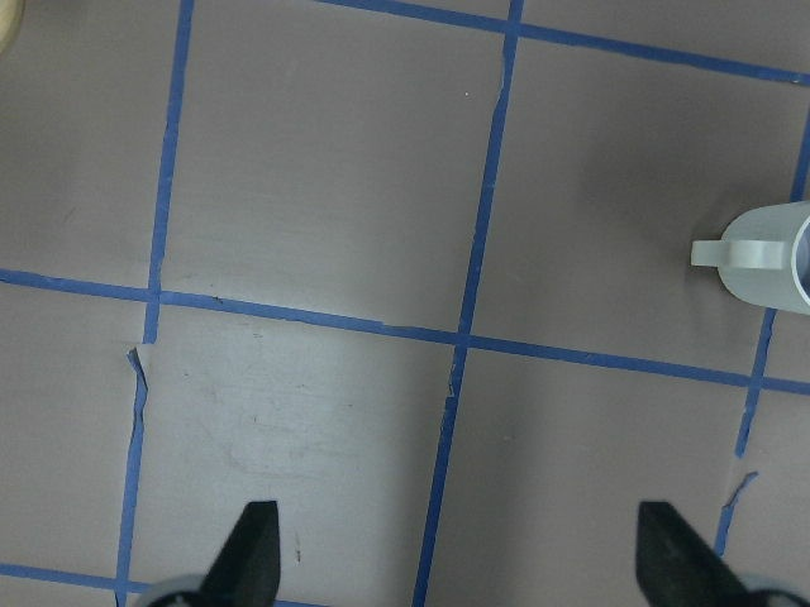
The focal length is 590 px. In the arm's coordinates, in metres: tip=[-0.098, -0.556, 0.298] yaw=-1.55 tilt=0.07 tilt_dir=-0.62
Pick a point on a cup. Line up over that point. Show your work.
Cup: at (761, 258)
Going straight down, the gripper lands at: (411, 358)
Gap right in the image ≈ 0.225 m
Gap up in the image ≈ 0.070 m
Image right, in the arm's axes = (cos(yaw), sin(yaw)) = (cos(-1.55), sin(-1.55)) = (0.021, -1.000)
Image up, in the arm's axes = (-sin(yaw), cos(yaw)) = (1.000, 0.021)
Move = gap right × image right + gap up × image up = 0.225 × (0.021, -1.000) + 0.070 × (1.000, 0.021) = (0.075, -0.224) m
Target = tip + move = (-0.098, -0.556) + (0.075, -0.224) = (-0.023, -0.780) m
Distance to move = √(0.075² + (-0.224)²) = 0.236 m
Lined up before moving (within 0.02 m)? 0.236 ≥ 0.02, so no
